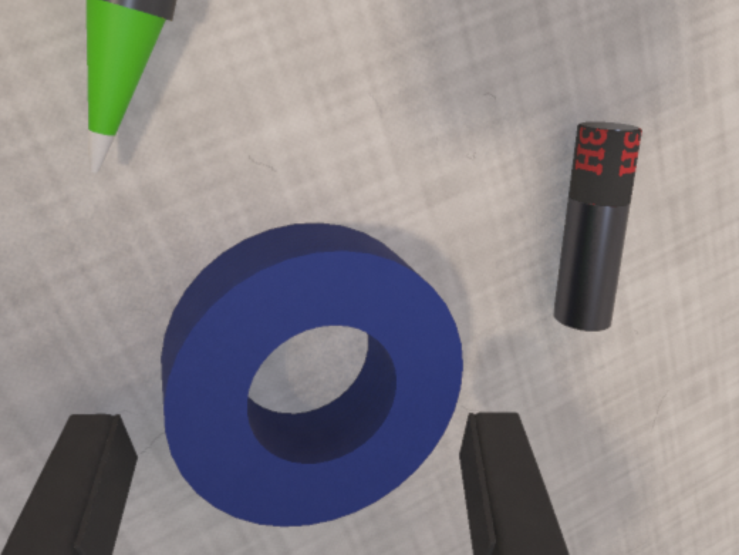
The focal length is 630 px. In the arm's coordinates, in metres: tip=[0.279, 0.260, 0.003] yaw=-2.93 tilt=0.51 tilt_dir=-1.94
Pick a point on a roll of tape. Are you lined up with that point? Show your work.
Roll of tape: at (337, 434)
Going straight down, the gripper lands at: (279, 386)
Error right in the image ≈ 0.011 m
Error up in the image ≈ -0.006 m
Image right, in the arm's axes = (cos(yaw), sin(yaw)) = (cos(-2.93), sin(-2.93)) = (-0.978, -0.210)
Image up, in the arm's axes = (-sin(yaw), cos(yaw)) = (0.210, -0.978)
Move = error right · image right + error up · image up = 0.011 · (-0.978, -0.210) + (-0.006) · (0.210, -0.978) = (-0.012, 0.004) m
Target = tip + move = (0.279, 0.260) + (-0.012, 0.004) = (0.267, 0.264) m
Length of the move = √((-0.012)² + 0.004²) = 0.013 m
Lined up (within 0.02 m)? 0.013 < 0.02, so yes
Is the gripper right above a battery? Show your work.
Battery: at (596, 224)
Going straight down, the gripper lands at: (279, 386)
Error right in the image ≈ 0.074 m
Error up in the image ≈ 0.037 m
Image right, in the arm's axes = (cos(yaw), sin(yaw)) = (cos(-2.93), sin(-2.93)) = (-0.978, -0.210)
Image up, in the arm's axes = (-sin(yaw), cos(yaw)) = (0.210, -0.978)
Move = error right · image right + error up · image up = 0.074 · (-0.978, -0.210) + 0.037 · (0.210, -0.978) = (-0.065, -0.052) m
Target = tip + move = (0.279, 0.260) + (-0.065, -0.052) = (0.214, 0.208) m
Length of the move = √((-0.065)² + (-0.052)²) = 0.083 m
Lined up (within 0.02 m)? 0.083 ≥ 0.02, so no
